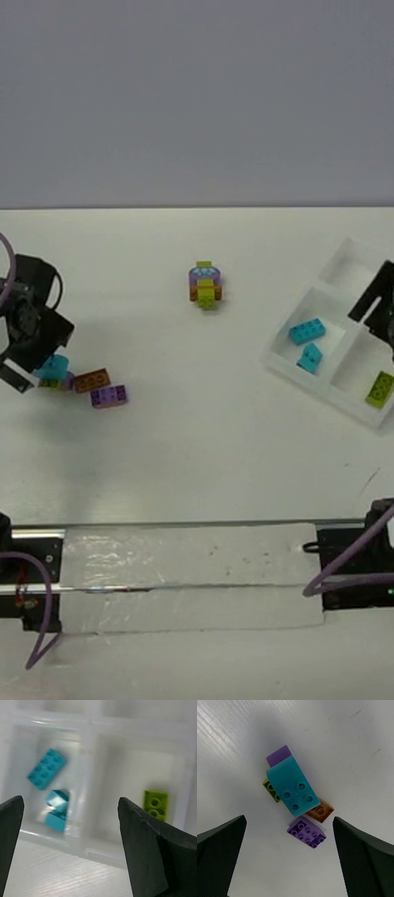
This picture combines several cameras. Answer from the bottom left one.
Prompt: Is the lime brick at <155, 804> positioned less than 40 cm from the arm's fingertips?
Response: Yes

